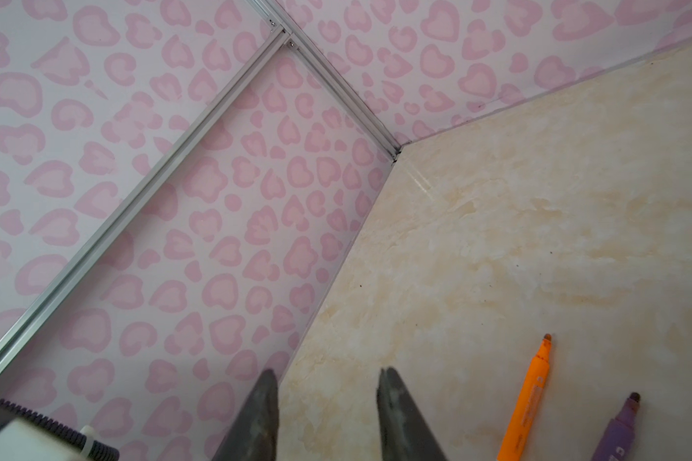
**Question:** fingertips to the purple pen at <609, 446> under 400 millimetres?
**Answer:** Yes

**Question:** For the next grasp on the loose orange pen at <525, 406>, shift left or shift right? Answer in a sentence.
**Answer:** With respect to the fingers, the loose orange pen at <525, 406> is located on the right.

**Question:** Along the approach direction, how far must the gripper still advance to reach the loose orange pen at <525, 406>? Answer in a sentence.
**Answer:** For the fingertips to be even with the loose orange pen at <525, 406>, the arm must advance 0.124 metres.

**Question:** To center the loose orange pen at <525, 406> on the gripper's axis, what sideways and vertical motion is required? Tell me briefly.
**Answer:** Move the gripper 0.180 metres right and 0.201 metres down.

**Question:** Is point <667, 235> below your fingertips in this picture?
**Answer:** No.

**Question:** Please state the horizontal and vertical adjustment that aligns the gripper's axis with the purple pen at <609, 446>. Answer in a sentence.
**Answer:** It's 0.210 metres right and 0.174 metres down in the gripper's frame.

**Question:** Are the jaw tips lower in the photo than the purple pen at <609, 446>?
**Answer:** No.

